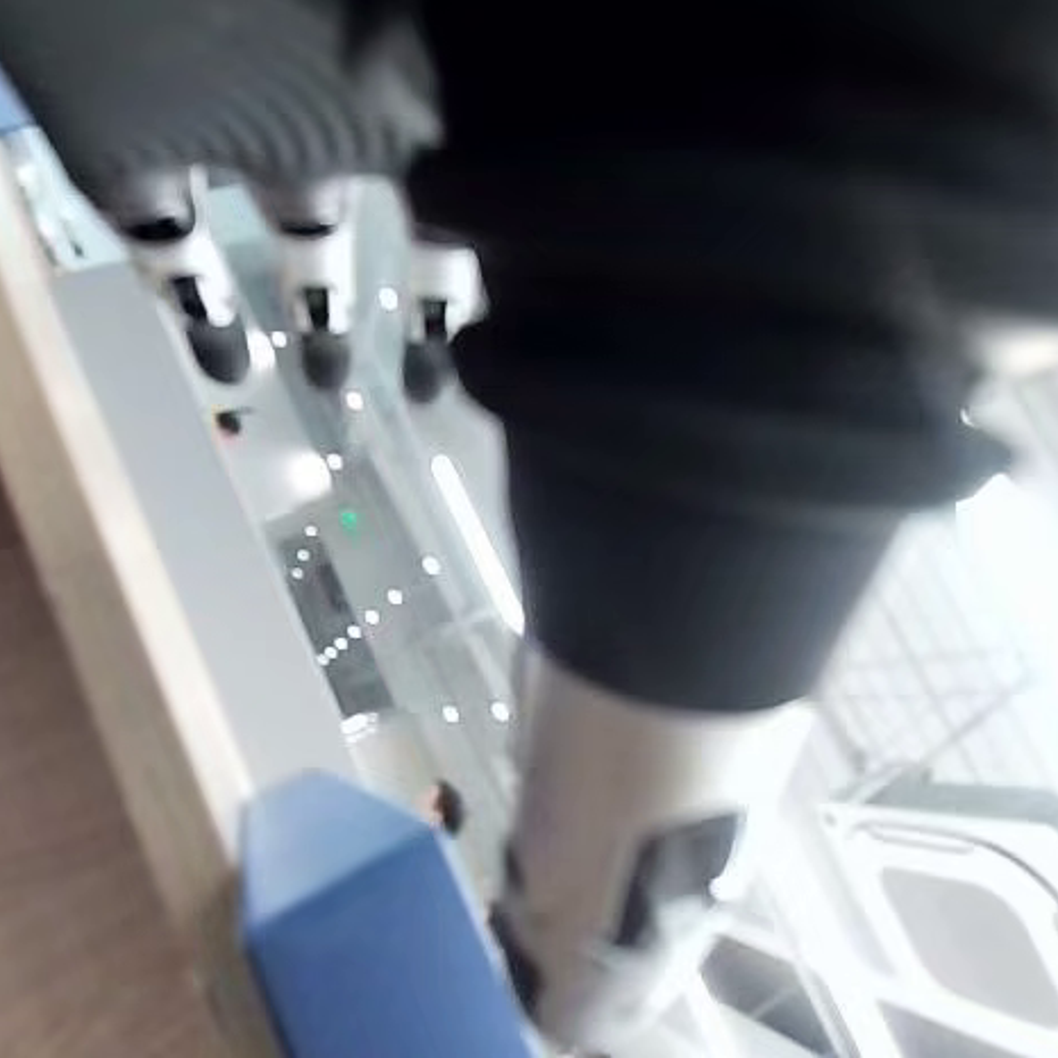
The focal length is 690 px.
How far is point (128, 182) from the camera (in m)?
0.08
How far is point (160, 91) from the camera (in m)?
0.06
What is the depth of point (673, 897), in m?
0.13
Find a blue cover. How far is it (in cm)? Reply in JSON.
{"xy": [368, 945], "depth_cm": 10.1}
